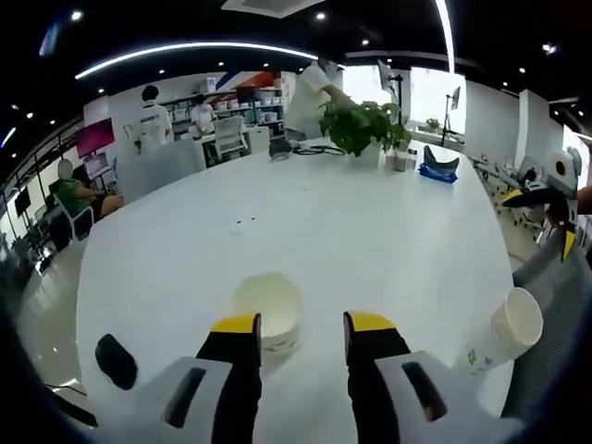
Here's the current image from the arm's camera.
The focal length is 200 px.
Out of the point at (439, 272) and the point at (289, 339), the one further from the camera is the point at (439, 272).
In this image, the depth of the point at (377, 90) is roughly 4344 mm.
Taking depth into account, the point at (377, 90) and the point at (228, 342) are 6146 mm apart.
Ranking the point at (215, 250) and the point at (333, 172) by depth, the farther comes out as the point at (333, 172).
